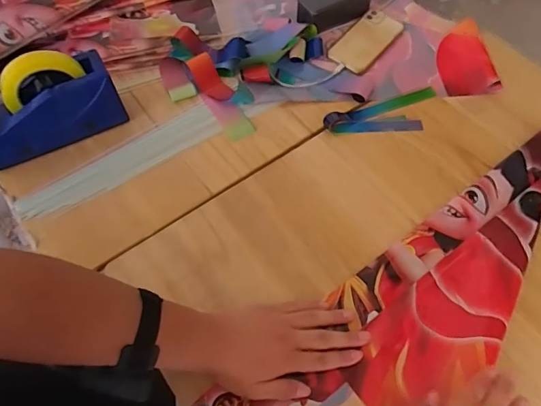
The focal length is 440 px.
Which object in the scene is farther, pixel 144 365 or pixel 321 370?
pixel 321 370

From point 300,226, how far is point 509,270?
0.265 m

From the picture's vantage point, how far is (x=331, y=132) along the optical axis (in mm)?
679

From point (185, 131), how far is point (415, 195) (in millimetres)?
350

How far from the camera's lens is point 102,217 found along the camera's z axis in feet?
1.961

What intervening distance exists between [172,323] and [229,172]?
25.3 cm

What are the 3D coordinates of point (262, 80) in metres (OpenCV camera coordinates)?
(-0.013, -0.199, 0.719)

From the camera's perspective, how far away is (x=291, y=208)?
61.2cm

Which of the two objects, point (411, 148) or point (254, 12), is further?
point (254, 12)

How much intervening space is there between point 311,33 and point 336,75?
0.303ft

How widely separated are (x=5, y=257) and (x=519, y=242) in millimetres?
576

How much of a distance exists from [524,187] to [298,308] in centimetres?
36.5

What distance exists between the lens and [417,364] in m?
0.507

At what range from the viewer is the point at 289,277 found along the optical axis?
0.560 metres

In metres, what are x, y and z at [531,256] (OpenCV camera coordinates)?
(0.332, 0.068, 0.562)

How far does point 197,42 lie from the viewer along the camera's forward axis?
737mm

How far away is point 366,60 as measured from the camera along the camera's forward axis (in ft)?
2.436

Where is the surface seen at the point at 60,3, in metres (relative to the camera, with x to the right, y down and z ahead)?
(-0.340, -0.323, 0.714)

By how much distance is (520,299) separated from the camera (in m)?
0.543

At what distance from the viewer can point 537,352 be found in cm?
51.5

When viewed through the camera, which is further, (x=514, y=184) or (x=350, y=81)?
(x=350, y=81)

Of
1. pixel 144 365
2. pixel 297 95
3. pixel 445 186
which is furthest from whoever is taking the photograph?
pixel 297 95

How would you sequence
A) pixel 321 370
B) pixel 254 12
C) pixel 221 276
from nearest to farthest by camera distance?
pixel 321 370 → pixel 221 276 → pixel 254 12
